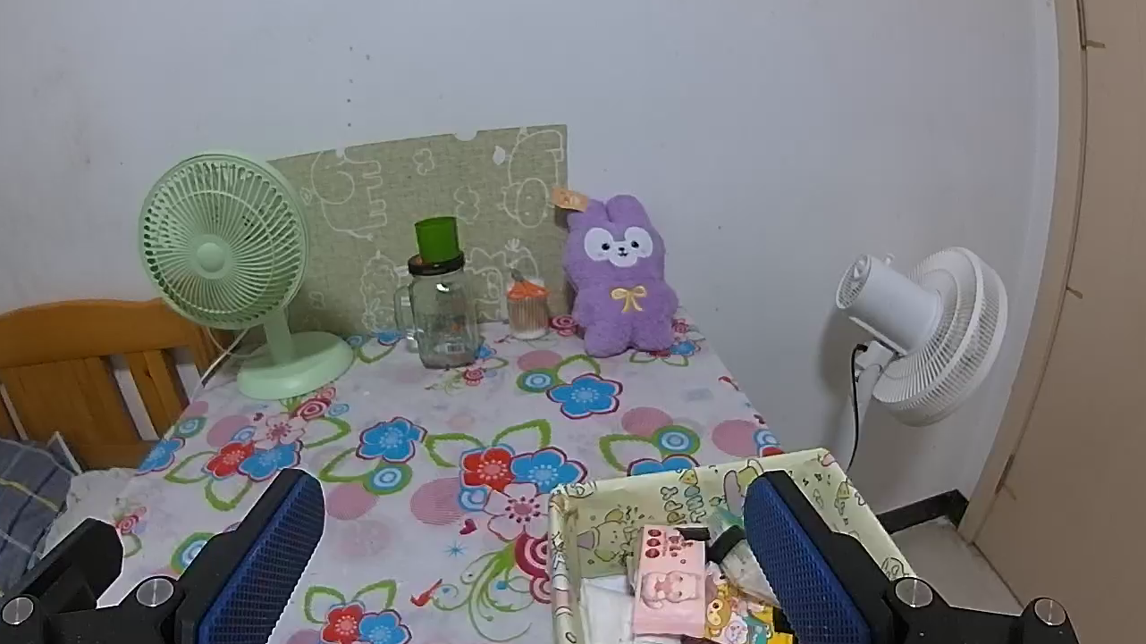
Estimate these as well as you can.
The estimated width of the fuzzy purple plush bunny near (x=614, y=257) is 12.2 cm.
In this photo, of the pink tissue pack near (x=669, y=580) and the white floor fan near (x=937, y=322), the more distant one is the white floor fan.
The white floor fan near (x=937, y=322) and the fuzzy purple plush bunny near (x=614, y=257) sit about 49.7 cm from each other.
